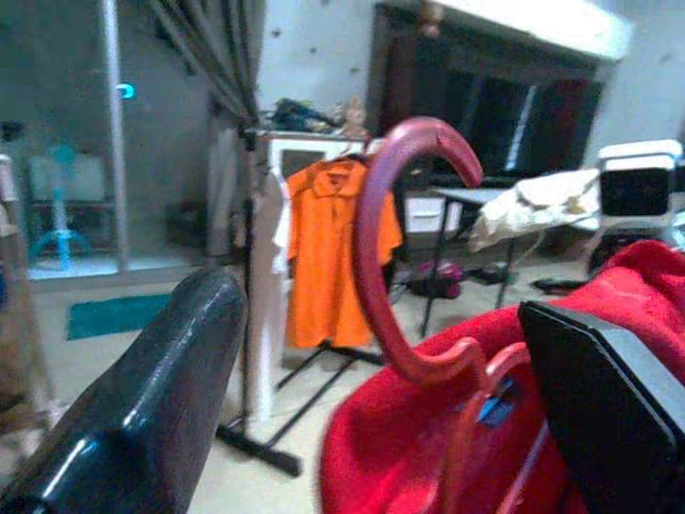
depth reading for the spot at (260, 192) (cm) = 108.3
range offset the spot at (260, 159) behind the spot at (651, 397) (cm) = 97.5
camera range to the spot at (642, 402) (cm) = 6.5
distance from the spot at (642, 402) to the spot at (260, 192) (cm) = 106.5
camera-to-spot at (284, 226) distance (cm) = 108.8
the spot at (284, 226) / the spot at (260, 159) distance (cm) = 17.3
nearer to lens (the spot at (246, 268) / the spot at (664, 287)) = spot at (664, 287)
